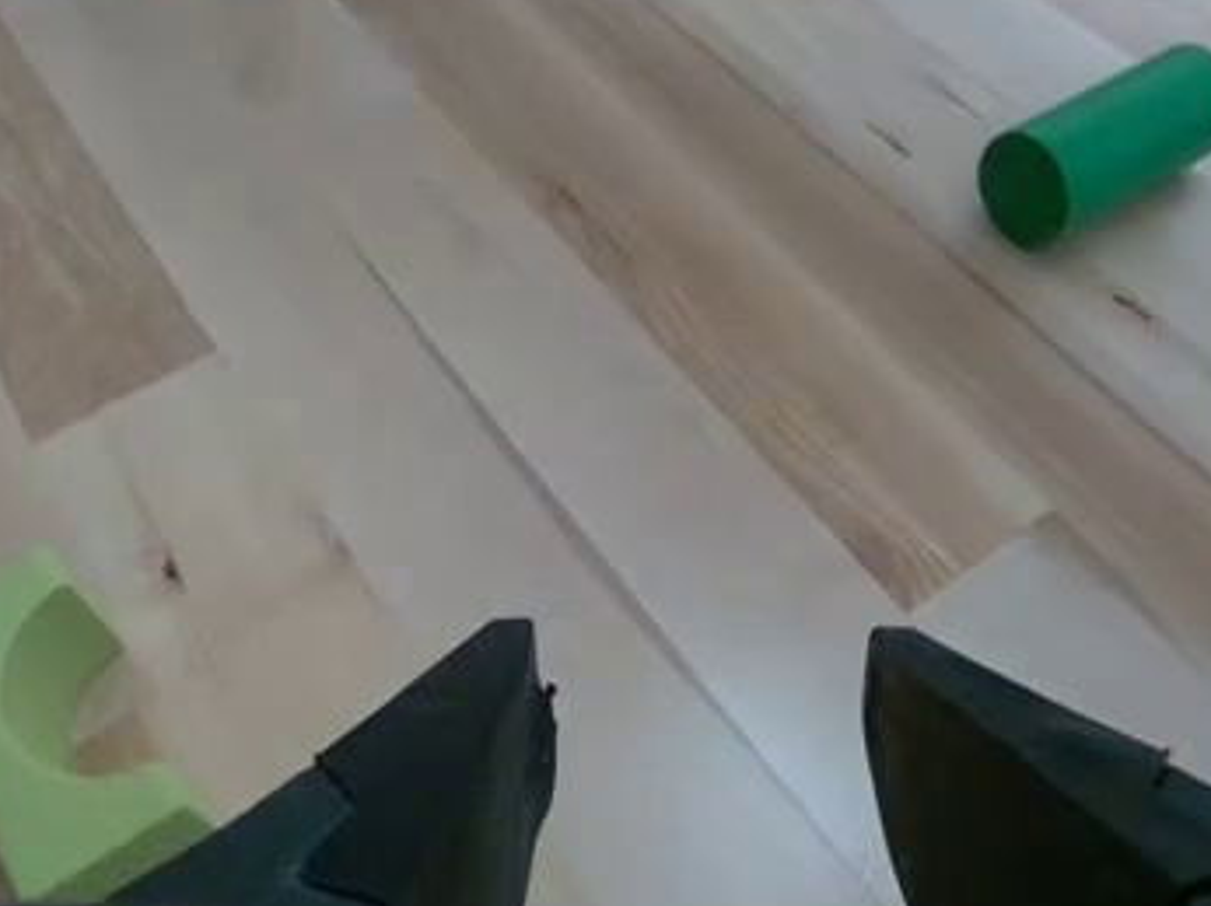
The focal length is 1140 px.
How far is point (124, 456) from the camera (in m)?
0.255
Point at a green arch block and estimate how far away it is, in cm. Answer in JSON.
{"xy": [15, 645], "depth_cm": 20.1}
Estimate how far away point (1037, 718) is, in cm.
8.1
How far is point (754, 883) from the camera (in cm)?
20.5
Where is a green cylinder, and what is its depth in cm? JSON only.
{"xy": [1076, 166], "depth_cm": 26.5}
